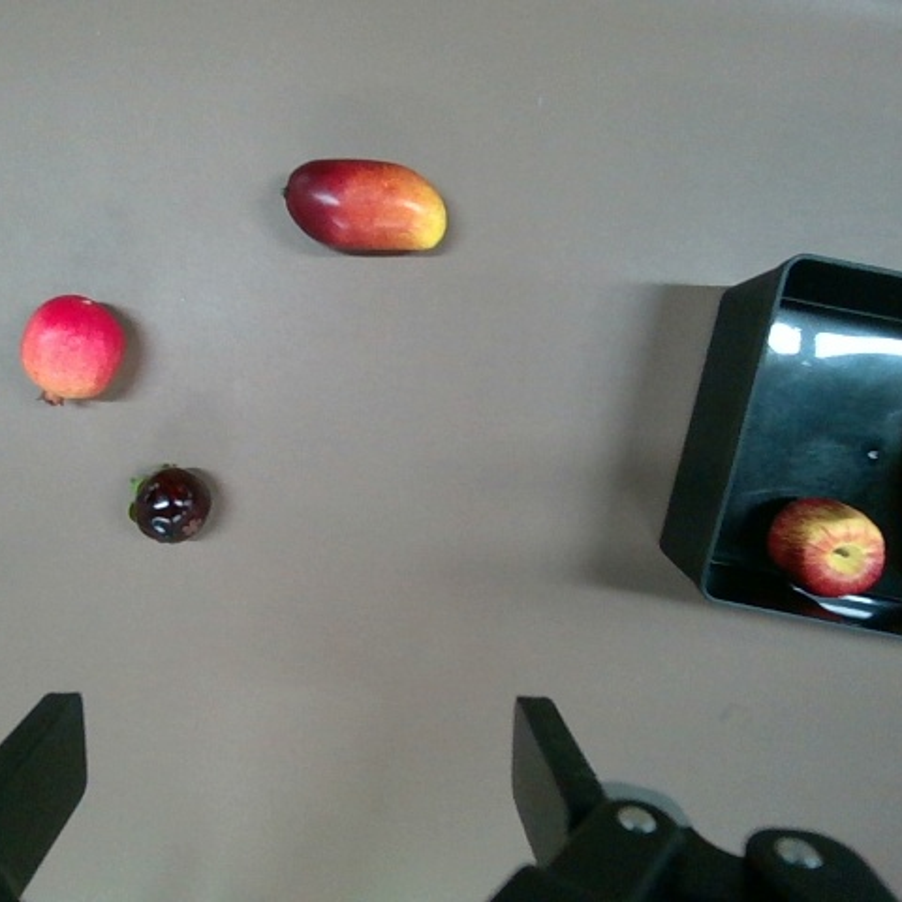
Which side of the image would the red-yellow fruit located at (72, 339) move toward on its way to the apple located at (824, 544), the left or the right?
Answer:
right
Versus the red-yellow fruit located at (72, 339), is the box located at (816, 403) further right or further left in the image?
Answer:
right
Based on the image, is the red-yellow fruit located at (72, 339) more than 19 cm across? Return a boolean.
Answer:
false
